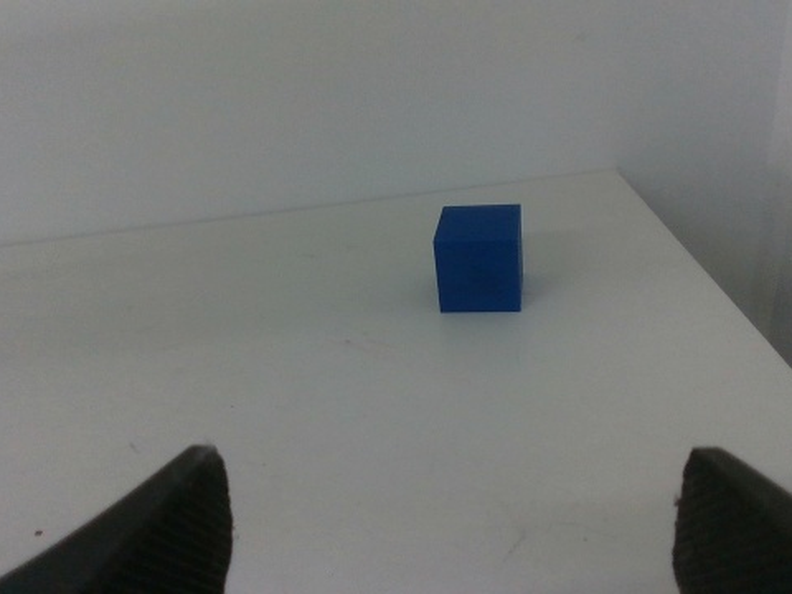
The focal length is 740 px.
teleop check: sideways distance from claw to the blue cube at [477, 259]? It's 3.0 centimeters right.
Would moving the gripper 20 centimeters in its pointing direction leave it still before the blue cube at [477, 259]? yes
